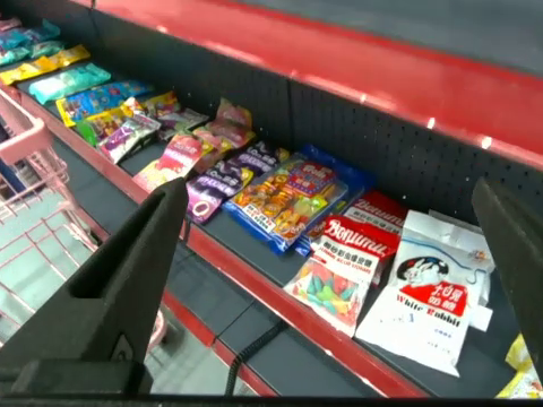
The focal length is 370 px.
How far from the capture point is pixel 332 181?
703 mm

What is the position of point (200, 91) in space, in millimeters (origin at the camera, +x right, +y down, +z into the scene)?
(-180, -293, 992)

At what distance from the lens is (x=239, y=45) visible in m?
0.301

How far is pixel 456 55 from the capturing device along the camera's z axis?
19.8cm

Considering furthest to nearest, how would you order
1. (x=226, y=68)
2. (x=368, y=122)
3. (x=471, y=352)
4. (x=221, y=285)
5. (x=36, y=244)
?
1. (x=36, y=244)
2. (x=221, y=285)
3. (x=226, y=68)
4. (x=368, y=122)
5. (x=471, y=352)

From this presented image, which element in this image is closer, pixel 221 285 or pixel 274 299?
pixel 274 299

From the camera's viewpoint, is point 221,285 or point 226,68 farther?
point 221,285

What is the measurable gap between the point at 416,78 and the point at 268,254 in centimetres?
46.0

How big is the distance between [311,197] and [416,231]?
0.197 metres

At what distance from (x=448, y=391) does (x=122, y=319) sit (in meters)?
0.496

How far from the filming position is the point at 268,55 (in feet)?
0.930

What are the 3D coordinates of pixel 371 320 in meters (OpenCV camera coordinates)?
(0.144, 0.167, 0.520)

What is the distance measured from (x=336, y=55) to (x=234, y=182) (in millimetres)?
530

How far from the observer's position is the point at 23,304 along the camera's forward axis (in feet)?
3.991

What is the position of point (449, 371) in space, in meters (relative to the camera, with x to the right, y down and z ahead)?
(0.234, 0.220, 0.468)

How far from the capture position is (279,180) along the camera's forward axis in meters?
0.720

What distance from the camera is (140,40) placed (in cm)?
106.7

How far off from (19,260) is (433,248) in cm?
136.6

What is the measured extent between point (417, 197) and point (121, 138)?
679 millimetres

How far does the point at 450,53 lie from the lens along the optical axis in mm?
200

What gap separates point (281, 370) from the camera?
904 millimetres

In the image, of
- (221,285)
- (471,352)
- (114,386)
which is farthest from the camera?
(221,285)
